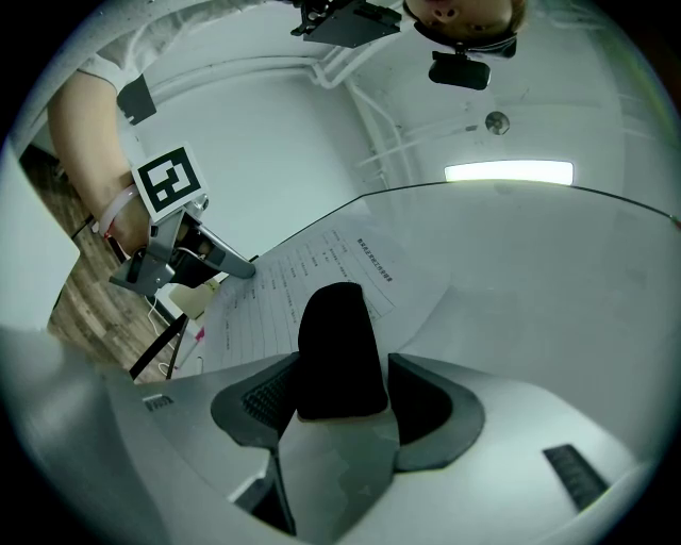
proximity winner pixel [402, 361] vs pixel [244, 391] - Pixel [244, 391]
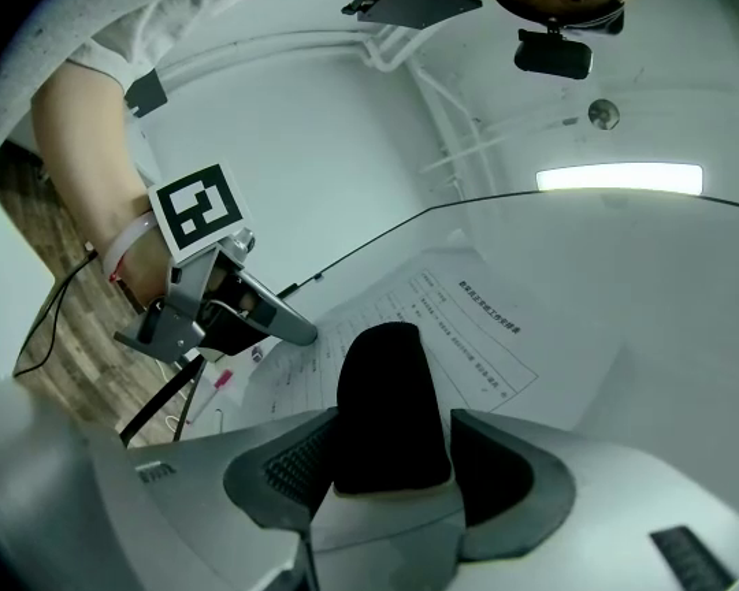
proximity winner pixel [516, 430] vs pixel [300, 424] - Pixel [516, 430]
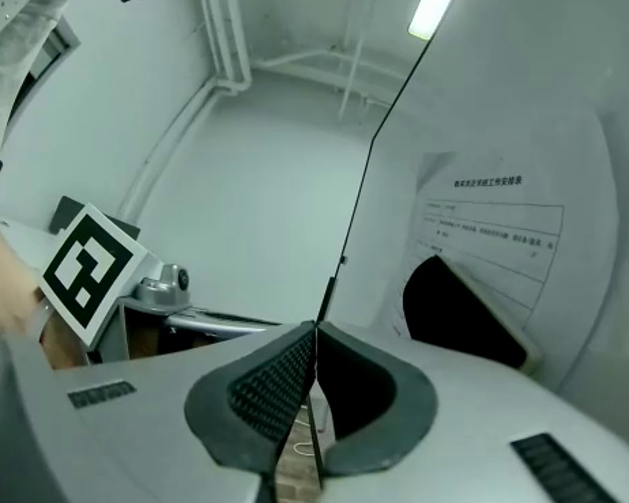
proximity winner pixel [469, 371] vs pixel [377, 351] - Pixel [469, 371]
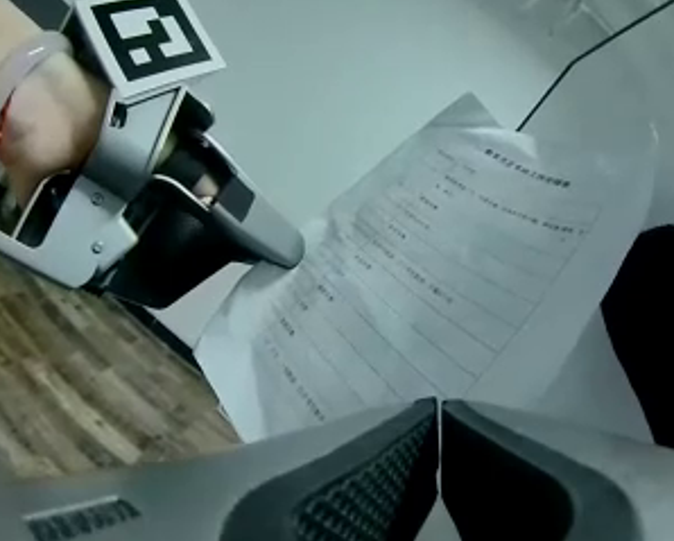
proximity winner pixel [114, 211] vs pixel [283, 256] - Pixel [114, 211]
